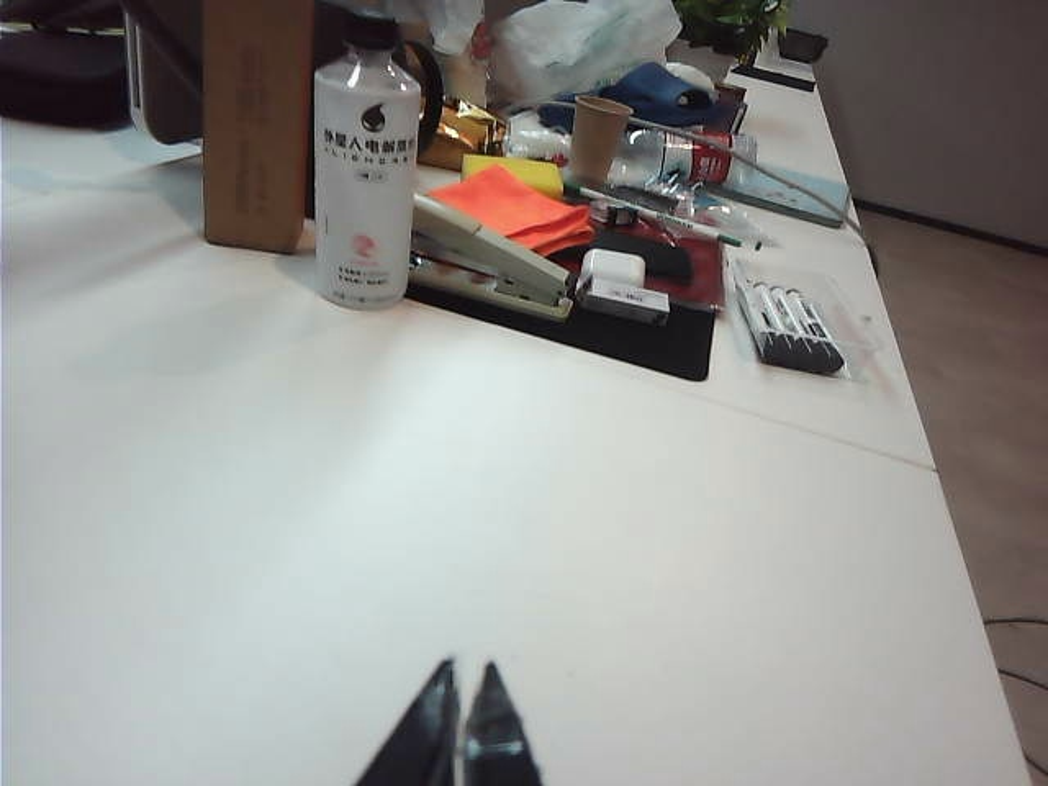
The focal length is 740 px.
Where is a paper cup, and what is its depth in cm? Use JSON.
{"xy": [601, 118], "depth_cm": 90.3}
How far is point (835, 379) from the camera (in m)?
0.593
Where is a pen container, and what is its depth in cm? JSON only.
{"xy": [803, 323], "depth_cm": 63.3}
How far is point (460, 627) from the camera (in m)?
0.309
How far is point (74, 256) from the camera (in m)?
0.523
